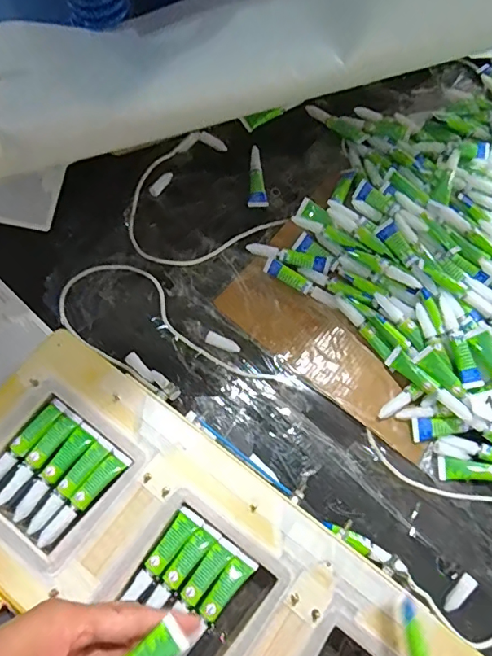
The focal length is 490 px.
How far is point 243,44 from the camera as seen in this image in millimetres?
369

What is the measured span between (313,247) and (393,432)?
0.187 m

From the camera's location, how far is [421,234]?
45.8 centimetres

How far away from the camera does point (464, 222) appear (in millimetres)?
472

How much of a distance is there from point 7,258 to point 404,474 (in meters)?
0.414

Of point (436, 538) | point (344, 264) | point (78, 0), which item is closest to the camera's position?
point (78, 0)

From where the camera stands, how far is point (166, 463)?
1.228 feet

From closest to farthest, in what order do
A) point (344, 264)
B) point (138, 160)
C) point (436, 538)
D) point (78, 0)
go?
point (78, 0), point (436, 538), point (344, 264), point (138, 160)

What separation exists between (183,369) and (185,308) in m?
0.058

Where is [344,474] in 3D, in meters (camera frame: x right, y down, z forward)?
(0.083, 0.124, 0.416)

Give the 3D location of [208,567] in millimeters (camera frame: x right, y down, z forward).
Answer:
(-27, 172, 352)

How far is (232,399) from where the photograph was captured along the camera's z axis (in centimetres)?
43.3

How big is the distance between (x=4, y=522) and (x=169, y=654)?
166 mm

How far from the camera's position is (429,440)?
42.1cm

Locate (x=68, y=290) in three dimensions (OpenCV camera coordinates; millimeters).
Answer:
(-166, -35, 458)

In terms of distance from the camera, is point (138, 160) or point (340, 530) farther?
point (138, 160)

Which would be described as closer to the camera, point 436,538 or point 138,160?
point 436,538

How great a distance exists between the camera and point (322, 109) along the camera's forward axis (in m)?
0.555

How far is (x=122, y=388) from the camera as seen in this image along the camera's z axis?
1.286 feet

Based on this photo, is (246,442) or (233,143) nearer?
(246,442)

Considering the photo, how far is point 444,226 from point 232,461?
11.57 inches

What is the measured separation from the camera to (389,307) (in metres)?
0.436

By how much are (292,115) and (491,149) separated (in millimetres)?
217
